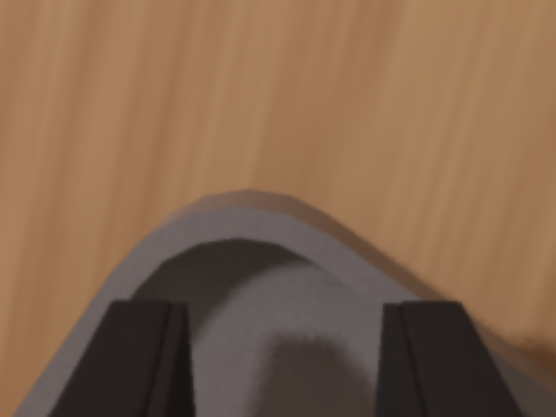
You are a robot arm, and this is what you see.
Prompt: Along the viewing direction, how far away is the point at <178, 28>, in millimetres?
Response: 107

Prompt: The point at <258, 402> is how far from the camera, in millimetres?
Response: 113

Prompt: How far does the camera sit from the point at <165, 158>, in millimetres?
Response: 110

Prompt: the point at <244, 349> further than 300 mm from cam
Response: no

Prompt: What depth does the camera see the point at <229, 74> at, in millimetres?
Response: 108

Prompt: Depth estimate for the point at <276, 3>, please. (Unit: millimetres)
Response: 106

